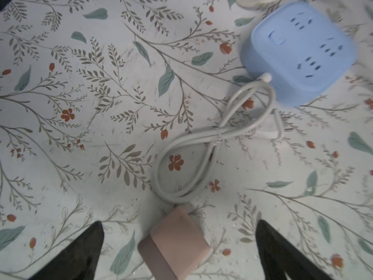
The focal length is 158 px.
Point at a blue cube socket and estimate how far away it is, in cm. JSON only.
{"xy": [299, 53], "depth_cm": 16.6}
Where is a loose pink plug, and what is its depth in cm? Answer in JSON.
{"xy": [173, 242], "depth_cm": 12.4}
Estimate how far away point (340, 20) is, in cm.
21.9
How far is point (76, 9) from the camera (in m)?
0.209
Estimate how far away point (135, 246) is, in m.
0.145
